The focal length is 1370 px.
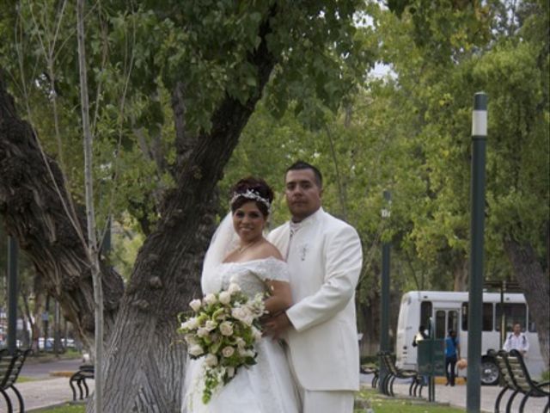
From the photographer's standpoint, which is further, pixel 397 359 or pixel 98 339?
pixel 397 359

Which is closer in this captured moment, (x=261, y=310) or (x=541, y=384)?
(x=261, y=310)

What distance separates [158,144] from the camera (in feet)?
72.4

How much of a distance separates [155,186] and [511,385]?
5617 millimetres

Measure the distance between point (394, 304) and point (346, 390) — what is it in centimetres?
6285

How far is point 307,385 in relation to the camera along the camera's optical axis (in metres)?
6.88

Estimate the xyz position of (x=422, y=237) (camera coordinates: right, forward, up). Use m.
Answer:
(4.30, 40.06, -0.89)

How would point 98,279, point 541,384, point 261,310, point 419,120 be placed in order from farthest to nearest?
1. point 419,120
2. point 541,384
3. point 98,279
4. point 261,310

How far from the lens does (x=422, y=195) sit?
1527 inches

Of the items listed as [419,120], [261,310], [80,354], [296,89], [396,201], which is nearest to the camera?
[261,310]

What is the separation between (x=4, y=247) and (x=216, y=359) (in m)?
48.5

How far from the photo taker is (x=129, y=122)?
12555 millimetres

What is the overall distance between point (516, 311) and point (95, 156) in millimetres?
34075

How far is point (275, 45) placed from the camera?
11211 millimetres

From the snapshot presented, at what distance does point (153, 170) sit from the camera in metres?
20.3

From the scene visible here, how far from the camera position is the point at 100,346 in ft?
28.6

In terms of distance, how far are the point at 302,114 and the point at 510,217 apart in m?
23.2

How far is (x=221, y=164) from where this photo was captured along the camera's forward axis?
1253cm

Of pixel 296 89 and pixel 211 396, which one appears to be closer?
pixel 211 396

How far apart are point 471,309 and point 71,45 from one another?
6.57m

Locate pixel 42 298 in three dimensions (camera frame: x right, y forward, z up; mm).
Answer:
(-11611, 68562, -4571)

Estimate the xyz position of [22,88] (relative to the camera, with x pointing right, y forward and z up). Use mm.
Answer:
(-1928, 10492, 903)

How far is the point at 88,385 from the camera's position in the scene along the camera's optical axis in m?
29.1
